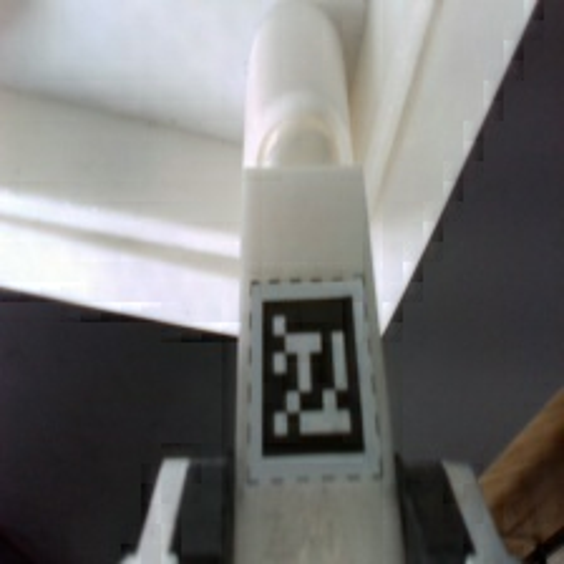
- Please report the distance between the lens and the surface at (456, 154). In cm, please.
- 12 cm
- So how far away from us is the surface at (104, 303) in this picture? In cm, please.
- 14 cm
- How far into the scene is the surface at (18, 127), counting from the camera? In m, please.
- 0.13 m
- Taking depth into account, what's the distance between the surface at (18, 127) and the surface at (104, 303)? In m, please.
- 0.04 m
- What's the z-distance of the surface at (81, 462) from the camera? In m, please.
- 0.26 m
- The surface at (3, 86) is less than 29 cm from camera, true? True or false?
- true
